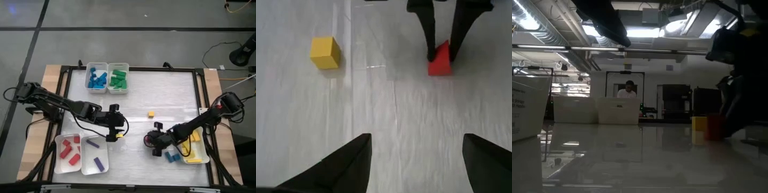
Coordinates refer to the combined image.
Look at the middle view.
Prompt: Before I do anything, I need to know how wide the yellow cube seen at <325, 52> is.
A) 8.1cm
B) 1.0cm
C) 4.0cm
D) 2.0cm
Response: C

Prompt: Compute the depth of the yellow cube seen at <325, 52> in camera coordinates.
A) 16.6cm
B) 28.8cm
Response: B

